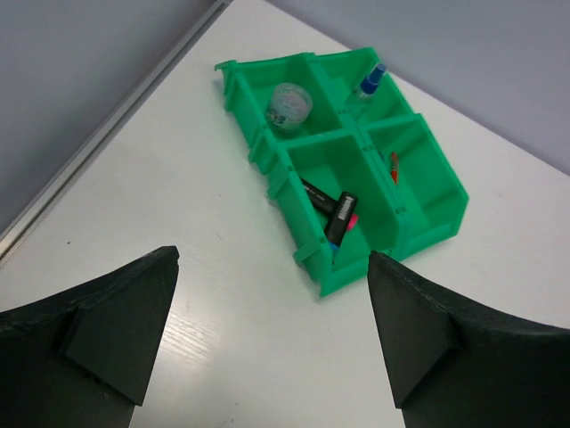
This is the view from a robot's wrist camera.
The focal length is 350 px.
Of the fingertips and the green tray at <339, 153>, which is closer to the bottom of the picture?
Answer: the fingertips
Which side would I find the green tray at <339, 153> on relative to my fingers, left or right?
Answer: right
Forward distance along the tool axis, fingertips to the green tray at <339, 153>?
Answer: 28.8 centimeters
